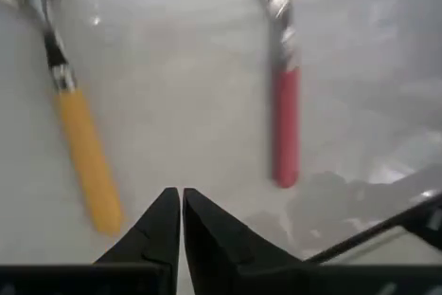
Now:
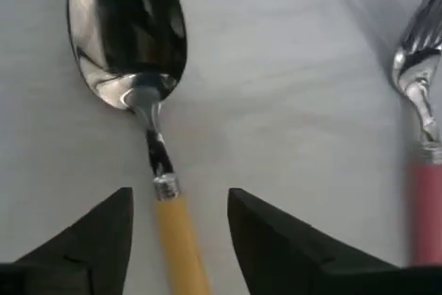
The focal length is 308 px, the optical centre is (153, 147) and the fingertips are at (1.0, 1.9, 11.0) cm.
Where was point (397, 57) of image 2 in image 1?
out of view
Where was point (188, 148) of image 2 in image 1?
[83, 49]
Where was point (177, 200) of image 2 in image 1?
[74, 93]
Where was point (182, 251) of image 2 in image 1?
[81, 141]
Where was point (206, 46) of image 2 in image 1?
out of view
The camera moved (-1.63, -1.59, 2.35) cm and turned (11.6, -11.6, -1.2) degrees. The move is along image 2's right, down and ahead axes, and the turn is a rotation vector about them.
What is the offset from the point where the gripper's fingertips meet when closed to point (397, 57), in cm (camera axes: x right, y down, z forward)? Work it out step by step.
Match in image 1: out of view, so can't triangulate
Depth by eye: about 12.8 cm
Right of the camera: about 10.3 cm
Down from the camera: about -3.8 cm
From the fingertips = (right, down, depth) - fingertips = (10.3, -3.8, 12.8) - (1.0, 1.9, 11.0) = (9.3, -5.7, 1.8) cm
Would closing now pinch that exact spot? no
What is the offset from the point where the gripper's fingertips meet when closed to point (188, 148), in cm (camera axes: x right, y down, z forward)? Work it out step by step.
Match in image 1: (83, 49)
Lens distortion: small
Without the rotation = (83, 49) rotated by (-11.6, 11.6, 1.2) degrees = (150, 115)
Shift in x = 150 - 188 = -38 px
Pixels from centre = 150 - 153 = -3 px
Depth = (focal length * move right - pixels from centre * move ahead) / shift = (308 * (-1.63) - (-3) * 2.35) / (-38) = (-502.04 - (-7.05)) / (-38) = -494.99 / (-38) = 13.0 cm
Right of the camera = (x - centre x) * depth / focal length = (188 - 153) * 13.0 / 308 = 1.5 cm
Down from the camera = (y - centre y) * depth / focal length = (148 - 147) * 13.0 / 308 = 0.0 cm
From the fingertips = (right, down, depth) - fingertips = (1.5, 0.0, 13.0) - (1.0, 1.9, 11.0) = (0.5, -1.9, 2.0) cm
Would closing now pinch that exact spot? no
